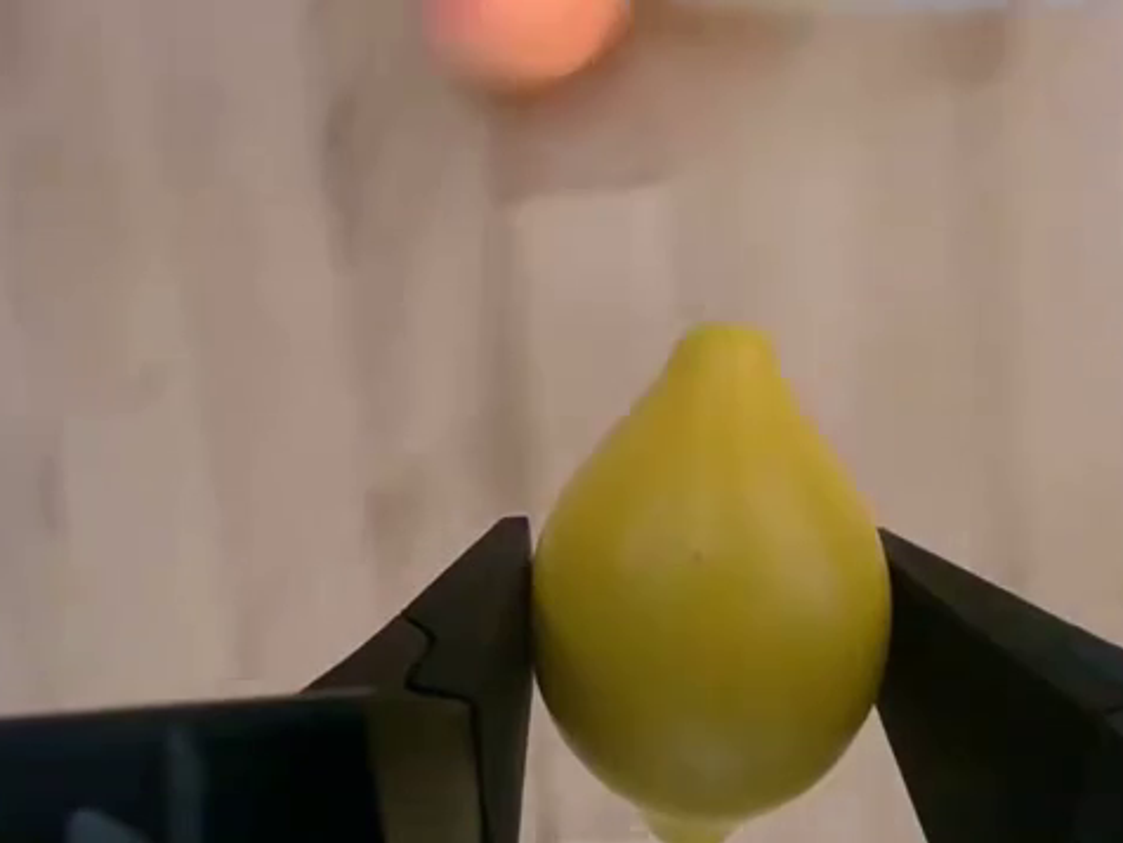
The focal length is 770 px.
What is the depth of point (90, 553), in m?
0.23
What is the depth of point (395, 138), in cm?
20.9
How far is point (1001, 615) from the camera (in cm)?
7.9
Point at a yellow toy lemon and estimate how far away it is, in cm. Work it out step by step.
Location: (711, 567)
Endpoints: (607, 440), (811, 783)
Size in pixels = sqrt((811 - 607)^2 + (783 - 440)^2) = 399 px
Real size ≈ 4.4 cm
Distance from the camera = focal length * real size / size in pixels = 770 * 4.4 / 399 = 8.5 cm
